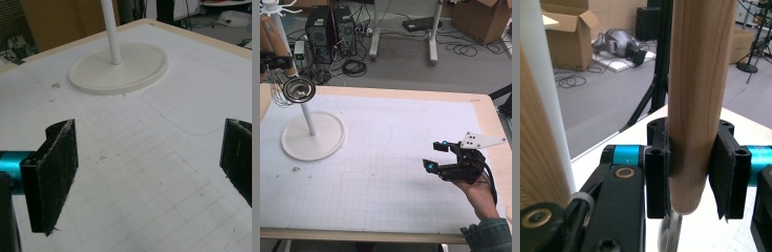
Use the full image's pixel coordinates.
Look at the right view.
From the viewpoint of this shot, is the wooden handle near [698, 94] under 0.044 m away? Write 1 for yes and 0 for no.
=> 0
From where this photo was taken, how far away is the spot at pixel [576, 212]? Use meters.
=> It's 0.063 m away.
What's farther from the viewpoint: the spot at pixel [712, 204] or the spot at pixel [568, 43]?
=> The spot at pixel [568, 43] is deeper.
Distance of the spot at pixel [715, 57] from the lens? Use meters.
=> 0.069 m.
